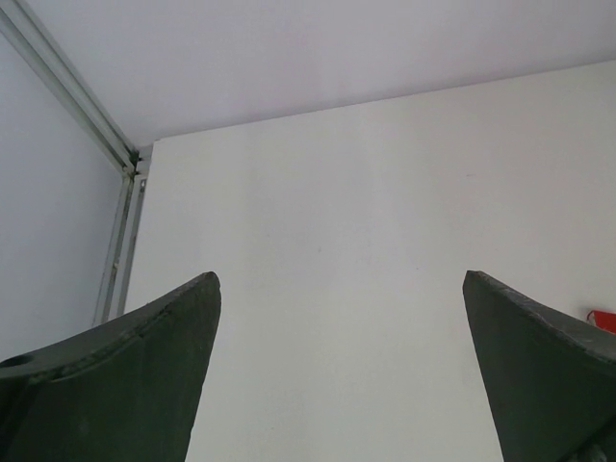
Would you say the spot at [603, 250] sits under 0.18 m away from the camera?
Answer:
no
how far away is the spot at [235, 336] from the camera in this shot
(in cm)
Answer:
46.8 cm
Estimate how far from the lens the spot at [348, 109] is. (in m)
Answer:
0.639 m
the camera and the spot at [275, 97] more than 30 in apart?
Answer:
no
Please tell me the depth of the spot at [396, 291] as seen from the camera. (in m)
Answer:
0.461 m
